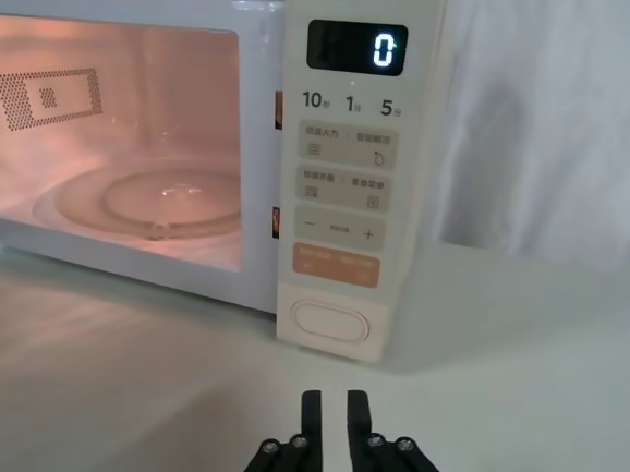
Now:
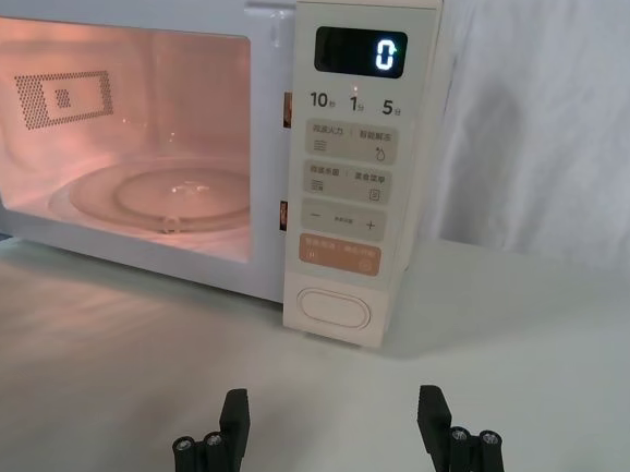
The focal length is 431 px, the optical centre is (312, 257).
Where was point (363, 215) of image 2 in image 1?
[361, 223]
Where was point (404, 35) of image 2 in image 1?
[405, 28]
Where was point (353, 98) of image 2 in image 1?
[349, 98]
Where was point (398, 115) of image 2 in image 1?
[398, 116]
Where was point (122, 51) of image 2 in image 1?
[111, 49]
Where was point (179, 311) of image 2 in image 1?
[167, 322]
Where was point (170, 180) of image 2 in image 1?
[160, 182]
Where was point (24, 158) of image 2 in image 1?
[6, 161]
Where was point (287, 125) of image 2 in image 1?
[278, 127]
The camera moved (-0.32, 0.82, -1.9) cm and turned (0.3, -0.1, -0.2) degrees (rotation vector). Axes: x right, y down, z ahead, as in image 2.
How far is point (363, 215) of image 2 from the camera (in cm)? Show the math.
Same point in image 1: (361, 223)
Lens distortion: small
Without the rotation = (361, 223) rotated by (-0.3, 0.1, 0.2) degrees = (362, 225)
Parallax in y = 225 − 215 = 10 px
Pixels from centre = 225 − 257 = -32 px
Depth = (focal length × move down − pixels from centre × move ahead) / parallax = (431 × 0.82 − (-32) × (-1.9)) / 10 = (353.42 − 60.8) / 10 = 292.62 / 10 = 29.3 cm
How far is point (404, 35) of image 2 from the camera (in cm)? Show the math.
Same point in image 1: (405, 28)
Lens distortion: small
Without the rotation = (405, 28) rotated by (-0.3, 0.1, 0.2) degrees = (406, 31)
Parallax in y = 31 − 35 = -4 px, too small to triangulate
Depth ≈ 23.1 cm
